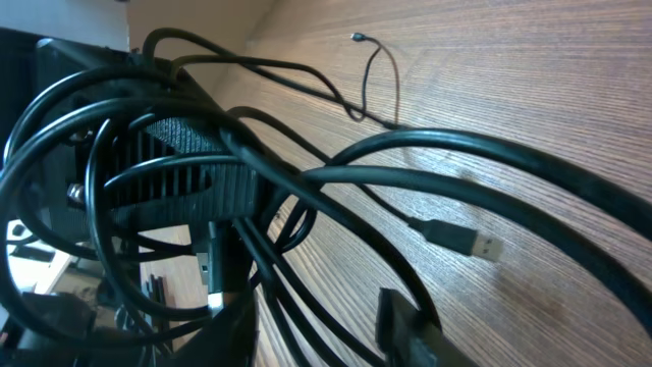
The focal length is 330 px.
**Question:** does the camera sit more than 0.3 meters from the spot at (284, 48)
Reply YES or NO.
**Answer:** YES.

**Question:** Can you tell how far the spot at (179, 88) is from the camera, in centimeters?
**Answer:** Around 11.3 centimeters.

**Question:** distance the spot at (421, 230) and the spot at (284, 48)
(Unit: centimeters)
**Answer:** Just about 49.3 centimeters.

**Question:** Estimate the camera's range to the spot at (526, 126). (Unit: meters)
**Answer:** Estimated at 0.226 meters.

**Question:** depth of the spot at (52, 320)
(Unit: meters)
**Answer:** Depth: 0.328 meters.

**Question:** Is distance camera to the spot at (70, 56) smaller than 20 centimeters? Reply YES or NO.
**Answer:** YES.

